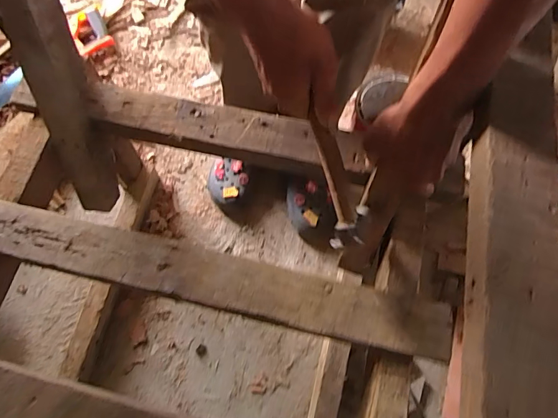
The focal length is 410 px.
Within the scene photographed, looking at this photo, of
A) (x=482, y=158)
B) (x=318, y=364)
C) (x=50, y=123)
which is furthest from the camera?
(x=318, y=364)

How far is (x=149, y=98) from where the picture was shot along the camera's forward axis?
1.724ft

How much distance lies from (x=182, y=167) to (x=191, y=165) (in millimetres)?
21

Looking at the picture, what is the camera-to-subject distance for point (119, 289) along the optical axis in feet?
2.57

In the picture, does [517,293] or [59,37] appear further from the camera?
[59,37]

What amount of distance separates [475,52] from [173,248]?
13.22 inches

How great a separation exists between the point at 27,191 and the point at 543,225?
0.53 metres

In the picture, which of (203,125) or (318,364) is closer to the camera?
(203,125)

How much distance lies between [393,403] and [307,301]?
0.417ft

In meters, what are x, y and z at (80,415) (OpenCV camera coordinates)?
(-0.190, 0.196, 0.376)

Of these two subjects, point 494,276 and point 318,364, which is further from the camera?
point 318,364

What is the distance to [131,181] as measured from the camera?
0.81m

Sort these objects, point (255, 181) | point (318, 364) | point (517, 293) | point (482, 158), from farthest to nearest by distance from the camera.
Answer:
point (255, 181) > point (318, 364) > point (482, 158) > point (517, 293)

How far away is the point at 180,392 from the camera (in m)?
0.72

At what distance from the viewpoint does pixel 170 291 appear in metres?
0.43

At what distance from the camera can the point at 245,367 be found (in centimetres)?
74.1

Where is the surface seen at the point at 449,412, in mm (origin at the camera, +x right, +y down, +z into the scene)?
(291, 349, 713)

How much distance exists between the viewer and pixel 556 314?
0.26 metres

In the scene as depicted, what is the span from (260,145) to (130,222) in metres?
0.41

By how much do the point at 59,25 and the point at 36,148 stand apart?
15.5cm

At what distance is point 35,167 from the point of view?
1.620 feet

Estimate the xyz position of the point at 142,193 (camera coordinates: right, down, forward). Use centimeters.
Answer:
(-28.0, -3.1, 81.9)

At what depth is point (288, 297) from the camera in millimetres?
433
